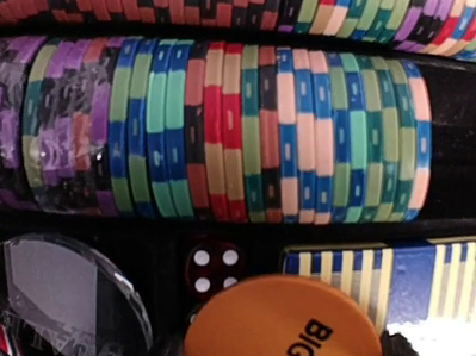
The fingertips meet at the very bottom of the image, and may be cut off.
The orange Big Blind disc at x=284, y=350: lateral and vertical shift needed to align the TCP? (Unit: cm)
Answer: 0.0 cm to the right / 0.8 cm up
